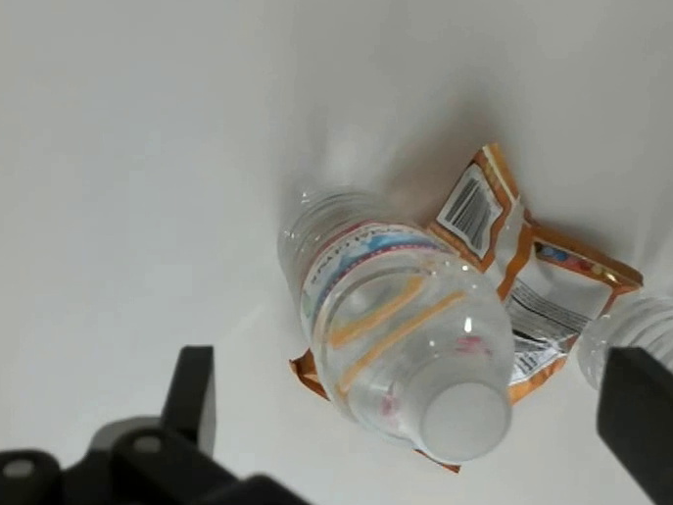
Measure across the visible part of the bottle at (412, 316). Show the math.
Real size ≈ 6.0 cm
Opposite edges: (313, 351), (494, 289)
Apparent size = √((494 − 313)² + (351 − 289)²) = 191 px
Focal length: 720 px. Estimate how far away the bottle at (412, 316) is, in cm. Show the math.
Depth = focal length × real size ÷ apparent size = 720 × 6.0 ÷ 191 = 22.6 cm
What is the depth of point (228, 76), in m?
0.340
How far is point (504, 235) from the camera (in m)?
0.351
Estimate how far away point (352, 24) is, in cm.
33.9
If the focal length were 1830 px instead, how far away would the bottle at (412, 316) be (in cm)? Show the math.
Depth = focal length × real size ÷ apparent size = 1830 × 6.0 ÷ 191 = 57.5 cm
